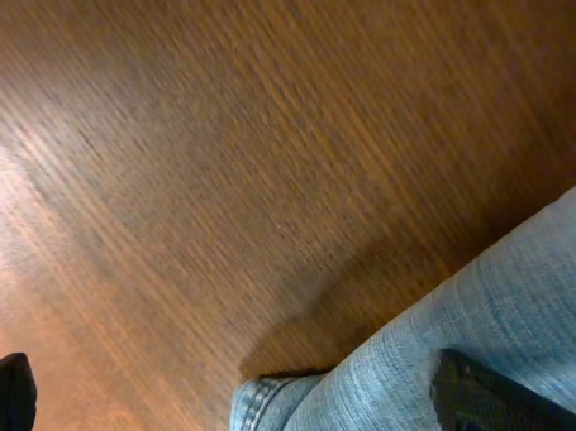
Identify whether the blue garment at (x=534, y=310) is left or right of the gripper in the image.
right
